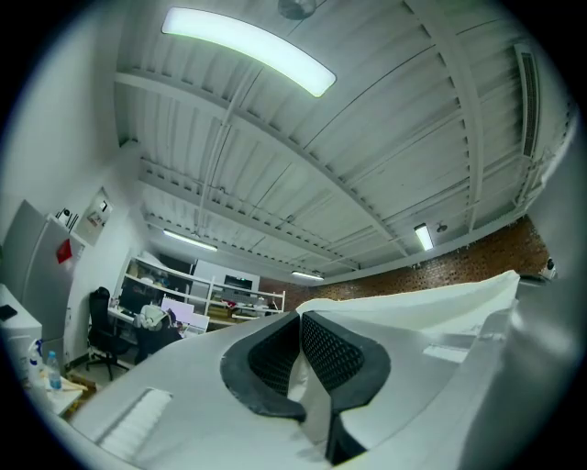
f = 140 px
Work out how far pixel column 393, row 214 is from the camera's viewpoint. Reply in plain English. The estimated depth of pixel column 393, row 214 from the camera is 7 feet.
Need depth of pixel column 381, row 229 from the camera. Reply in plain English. Along the camera's viewing axis, pixel column 381, row 229 is 7 feet out.
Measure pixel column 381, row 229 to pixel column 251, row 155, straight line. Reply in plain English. A string stretched from pixel column 381, row 229 to pixel column 251, row 155 would measure 7 feet.
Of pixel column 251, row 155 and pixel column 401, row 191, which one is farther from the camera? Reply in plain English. Of the pair pixel column 401, row 191 and pixel column 251, row 155, the one farther out is pixel column 401, row 191.
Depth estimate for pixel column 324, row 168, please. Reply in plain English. Pixel column 324, row 168 is at a depth of 5 feet.
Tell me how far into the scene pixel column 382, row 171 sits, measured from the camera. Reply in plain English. Measured from the camera, pixel column 382, row 171 is 5 feet away.
